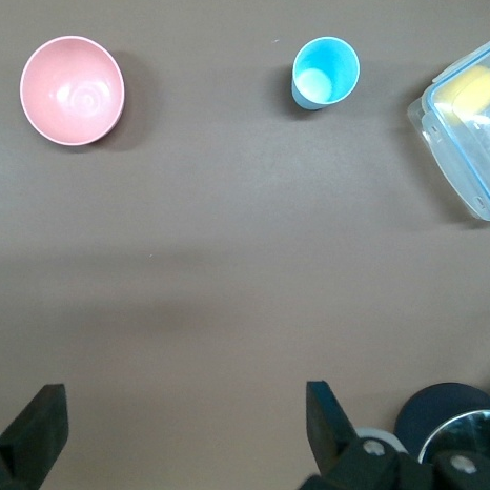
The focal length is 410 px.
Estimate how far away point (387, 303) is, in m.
0.578
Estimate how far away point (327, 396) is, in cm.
13.3
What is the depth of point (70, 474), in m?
0.630
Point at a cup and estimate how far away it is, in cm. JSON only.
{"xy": [325, 69], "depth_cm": 54.5}
